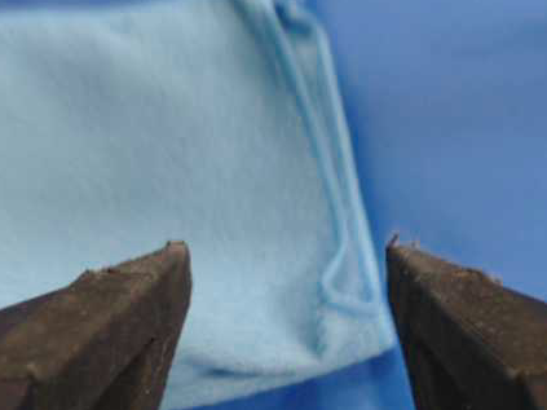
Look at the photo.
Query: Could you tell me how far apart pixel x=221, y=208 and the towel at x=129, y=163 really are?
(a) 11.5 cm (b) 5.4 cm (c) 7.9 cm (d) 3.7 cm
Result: (d) 3.7 cm
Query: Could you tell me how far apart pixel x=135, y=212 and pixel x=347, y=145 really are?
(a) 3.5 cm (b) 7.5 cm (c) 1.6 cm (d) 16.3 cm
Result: (b) 7.5 cm
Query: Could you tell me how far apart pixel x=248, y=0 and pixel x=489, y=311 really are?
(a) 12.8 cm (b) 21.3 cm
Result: (b) 21.3 cm
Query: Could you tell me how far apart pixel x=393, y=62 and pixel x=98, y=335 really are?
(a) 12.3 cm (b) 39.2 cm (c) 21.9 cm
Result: (c) 21.9 cm
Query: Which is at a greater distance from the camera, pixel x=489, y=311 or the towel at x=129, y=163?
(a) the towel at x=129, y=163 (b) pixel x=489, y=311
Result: (a) the towel at x=129, y=163
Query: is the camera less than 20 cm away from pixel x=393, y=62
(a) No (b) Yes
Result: (a) No
